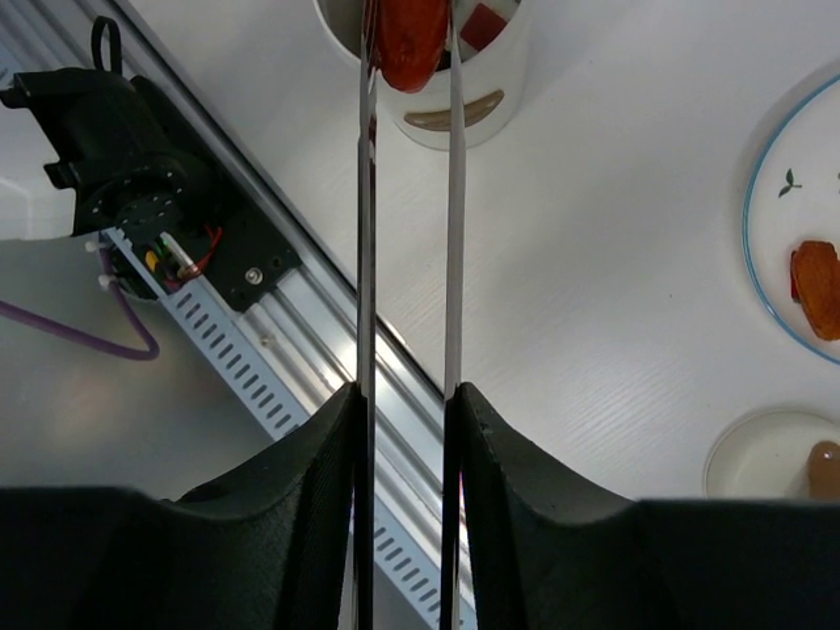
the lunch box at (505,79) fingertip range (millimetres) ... 206
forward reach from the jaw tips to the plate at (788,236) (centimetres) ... 18.1
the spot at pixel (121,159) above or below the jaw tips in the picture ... above
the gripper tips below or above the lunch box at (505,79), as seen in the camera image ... below
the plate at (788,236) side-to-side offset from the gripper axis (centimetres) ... right: 25.2
